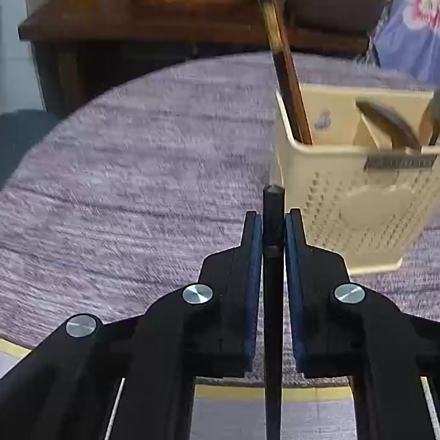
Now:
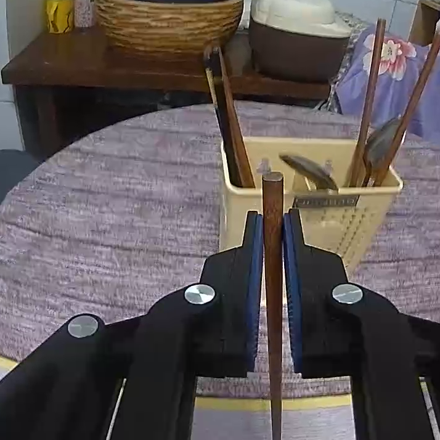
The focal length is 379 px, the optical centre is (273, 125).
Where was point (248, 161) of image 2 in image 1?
[304, 113]
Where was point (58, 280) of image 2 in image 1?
[82, 254]
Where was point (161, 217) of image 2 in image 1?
[197, 178]
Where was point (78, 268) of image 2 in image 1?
[104, 239]
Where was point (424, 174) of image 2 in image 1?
out of view
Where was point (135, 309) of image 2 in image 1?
[170, 285]
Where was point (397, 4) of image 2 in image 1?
out of view
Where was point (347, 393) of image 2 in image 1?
hidden
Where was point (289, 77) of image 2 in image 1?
[327, 28]
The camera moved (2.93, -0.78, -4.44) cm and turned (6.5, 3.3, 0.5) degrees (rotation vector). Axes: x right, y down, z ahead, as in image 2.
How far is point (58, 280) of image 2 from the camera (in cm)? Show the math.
Match in image 1: (82, 254)
Lens distortion: too large to triangulate
Depth ~ 31.0 cm
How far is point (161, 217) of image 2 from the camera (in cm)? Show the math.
Match in image 1: (197, 178)
Lens distortion: too large to triangulate
Depth ~ 42.0 cm
